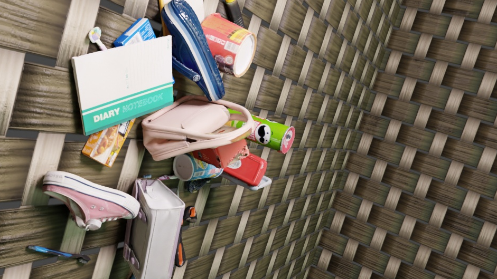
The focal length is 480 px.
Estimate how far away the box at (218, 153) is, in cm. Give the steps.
Opposite edges: (207, 163), (249, 129)
Physical size across the line of sight ≈ 12.5 cm
Size in the image = sqrt((249 - 207)^2 + (163 - 129)^2) = 54 px
Depth = focal length * physical size / size in the image = 480 * 12.5 / 54 = 111.1 cm
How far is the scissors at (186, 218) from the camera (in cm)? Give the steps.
Opposite edges: (192, 205), (179, 267)
Physical size across the line of sight ≈ 16.8 cm
Size in the image = sqrt((192 - 179)^2 + (267 - 205)^2) = 63 px
Depth = focal length * physical size / size in the image = 480 * 16.8 / 63 = 128.0 cm
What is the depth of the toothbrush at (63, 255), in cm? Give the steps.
Opposite edges: (28, 245), (89, 260)
Physical size across the line of sight ≈ 12.6 cm
Size in the image = sqrt((89 - 28)^2 + (260 - 245)^2) = 63 px
Depth = focal length * physical size / size in the image = 480 * 12.6 / 63 = 96.0 cm
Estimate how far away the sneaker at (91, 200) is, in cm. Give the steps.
Opposite edges: (42, 182), (137, 216)
Physical size across the line of sight ≈ 19.2 cm
Size in the image = sqrt((137 - 42)^2 + (216 - 182)^2) = 101 px
Depth = focal length * physical size / size in the image = 480 * 19.2 / 101 = 91.2 cm
